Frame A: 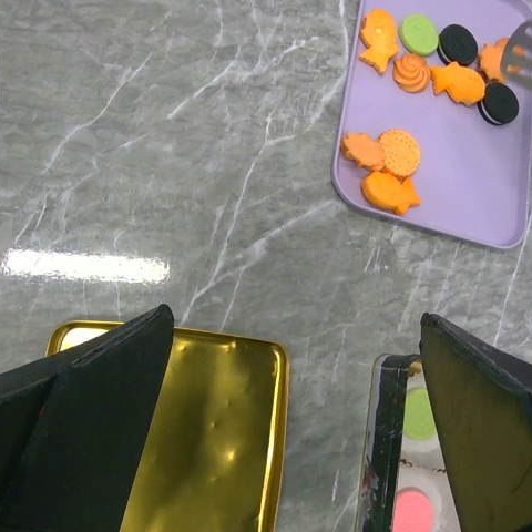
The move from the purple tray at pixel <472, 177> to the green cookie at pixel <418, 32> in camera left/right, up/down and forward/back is 6 cm to the left, 15 cm up and 1 cm back.
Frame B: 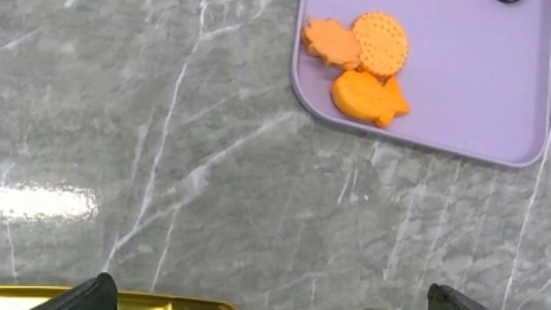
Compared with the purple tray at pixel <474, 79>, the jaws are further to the left in the image.
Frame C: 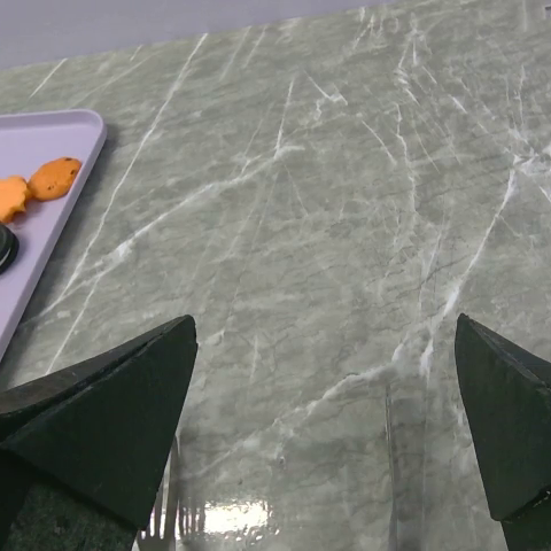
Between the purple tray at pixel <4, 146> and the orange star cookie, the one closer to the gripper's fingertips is the orange star cookie.
